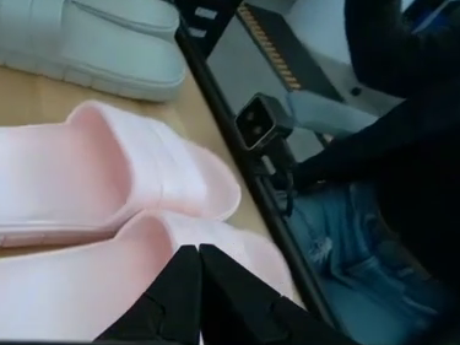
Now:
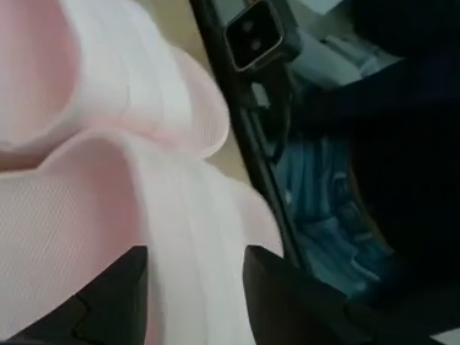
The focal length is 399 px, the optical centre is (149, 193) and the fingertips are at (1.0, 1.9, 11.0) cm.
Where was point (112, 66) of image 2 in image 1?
[150, 172]
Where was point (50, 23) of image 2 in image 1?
[111, 150]
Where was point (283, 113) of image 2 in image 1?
[287, 176]
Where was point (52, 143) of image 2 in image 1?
[121, 222]
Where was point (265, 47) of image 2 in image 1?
[264, 130]
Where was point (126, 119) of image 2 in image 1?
[163, 202]
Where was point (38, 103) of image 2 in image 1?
[109, 199]
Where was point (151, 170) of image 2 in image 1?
[179, 231]
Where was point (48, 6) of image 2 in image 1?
[109, 141]
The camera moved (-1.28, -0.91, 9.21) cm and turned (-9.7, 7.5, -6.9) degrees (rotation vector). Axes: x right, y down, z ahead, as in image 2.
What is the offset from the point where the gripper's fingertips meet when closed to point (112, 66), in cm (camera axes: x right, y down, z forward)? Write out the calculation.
In image 1: (150, 172)
Lens distortion: small
Corrected for the turn = (150, 172) rotated by (9.7, -7.5, 6.9) degrees = (104, 100)
Disparity in y = 100 − 66 = 34 px
Pixels from centre = 100 − 193 = -93 px
Depth = (focal length × move down − pixels from centre × move ahead) ÷ disparity = (399 × (-0.91) − (-93) × 9.21) ÷ 34 = (-363.09 − (-856.53)) ÷ 34 = 493.44 ÷ 34 = 14.5 cm
Right of the camera = (x − centre x) × depth ÷ focal length = (112 − 149) × 14.5 ÷ 399 = -1.3 cm
Down from the camera = (y − centre y) × depth ÷ focal length = (66 − 193) × 14.5 ÷ 399 = -4.6 cm
From the fingertips = (right, down, depth) − fingertips = (-1.3, -4.6, 14.5) − (1.0, 1.9, 11.0) = (-2.3, -6.5, 3.5) cm
Between the fingers? no
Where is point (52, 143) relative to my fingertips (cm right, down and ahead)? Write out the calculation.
In image 1: (121, 222)
Lens distortion: small, but the shift is too small to rely on once the turn is undone
Depth by eye ≈ 14.8 cm
Right of the camera = (x − centre x) × depth ÷ focal length = (52 − 149) × 14.8 ÷ 399 = -3.6 cm
Down from the camera = (y − centre y) × depth ÷ focal length = (143 − 193) × 14.8 ÷ 399 = -1.9 cm
From the fingertips = (right, down, depth) − fingertips = (-3.6, -1.9, 14.8) − (1.0, 1.9, 11.0) = (-4.6, -3.8, 3.8) cm
Between the fingers? no
